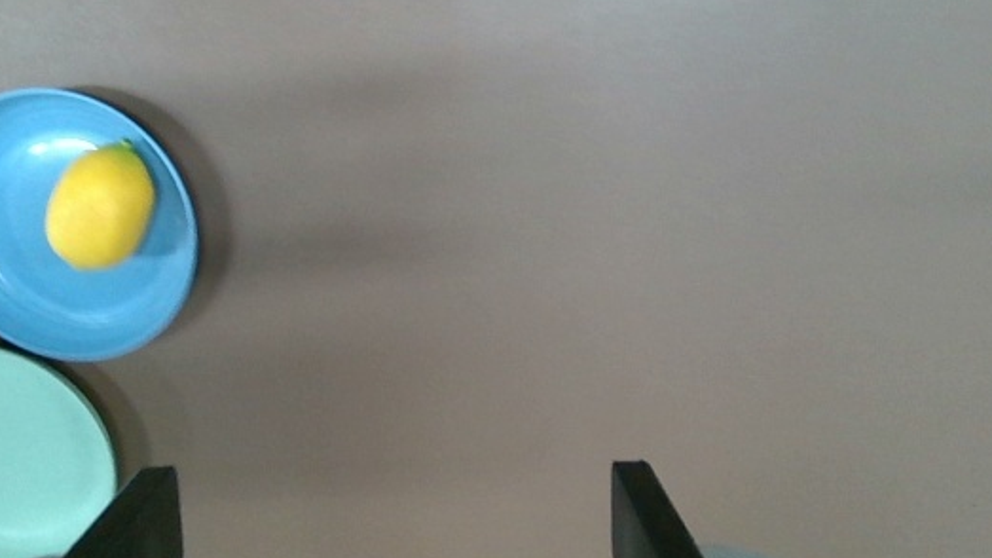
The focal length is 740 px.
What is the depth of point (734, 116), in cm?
48.7
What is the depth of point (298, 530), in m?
0.598
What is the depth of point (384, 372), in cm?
55.6
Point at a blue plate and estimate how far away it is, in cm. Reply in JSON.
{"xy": [16, 298], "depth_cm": 55.4}
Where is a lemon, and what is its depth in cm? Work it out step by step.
Pixel: (97, 205)
Edge pixels: (49, 244), (150, 176)
Span in pixels = √((150 − 49)² + (244 − 176)²) = 122 px
Real span ≈ 7.6 cm
Depth = focal length × real span / span in pixels = 740 × 7.6 / 122 = 46.1 cm
